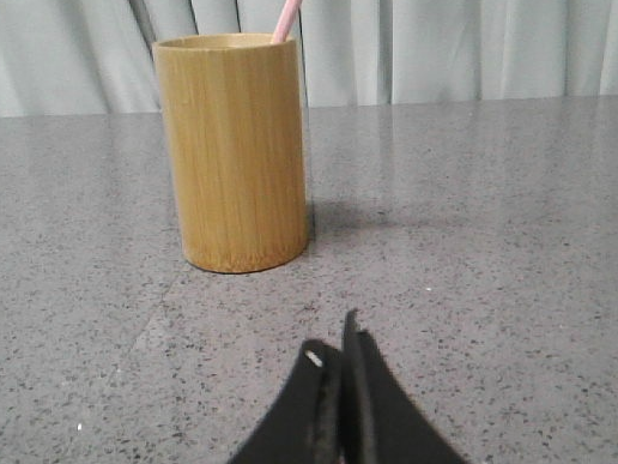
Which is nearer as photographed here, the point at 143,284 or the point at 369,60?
the point at 143,284

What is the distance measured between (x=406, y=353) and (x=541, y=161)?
1.011ft

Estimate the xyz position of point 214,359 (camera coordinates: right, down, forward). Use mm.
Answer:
(-44, 59, 280)

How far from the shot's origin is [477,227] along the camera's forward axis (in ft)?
1.29

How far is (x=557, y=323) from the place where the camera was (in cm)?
28.6

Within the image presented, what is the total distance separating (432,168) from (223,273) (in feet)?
0.78

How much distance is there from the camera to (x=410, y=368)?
0.26m

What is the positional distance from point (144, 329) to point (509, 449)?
0.18 metres

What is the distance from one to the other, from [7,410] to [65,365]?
3.2 cm

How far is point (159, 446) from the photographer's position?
0.760 feet

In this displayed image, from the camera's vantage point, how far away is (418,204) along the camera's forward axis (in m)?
0.44

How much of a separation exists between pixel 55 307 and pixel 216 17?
50.0 centimetres

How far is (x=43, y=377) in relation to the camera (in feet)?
0.91

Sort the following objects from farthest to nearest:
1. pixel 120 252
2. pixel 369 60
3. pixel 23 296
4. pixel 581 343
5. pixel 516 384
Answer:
1. pixel 369 60
2. pixel 120 252
3. pixel 23 296
4. pixel 581 343
5. pixel 516 384

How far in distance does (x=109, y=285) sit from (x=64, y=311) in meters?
0.03

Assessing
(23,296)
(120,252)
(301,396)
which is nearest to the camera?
(301,396)

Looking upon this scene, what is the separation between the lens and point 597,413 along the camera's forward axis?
9.03 inches

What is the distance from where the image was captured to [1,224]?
456 mm

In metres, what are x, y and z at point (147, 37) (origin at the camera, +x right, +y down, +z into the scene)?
(-0.202, -0.244, 0.747)

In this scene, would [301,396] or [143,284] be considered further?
[143,284]

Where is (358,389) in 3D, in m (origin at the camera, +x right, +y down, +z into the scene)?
(0.008, 0.024, 0.091)

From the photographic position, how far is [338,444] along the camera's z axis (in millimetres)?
93

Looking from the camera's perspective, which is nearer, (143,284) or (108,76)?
(143,284)
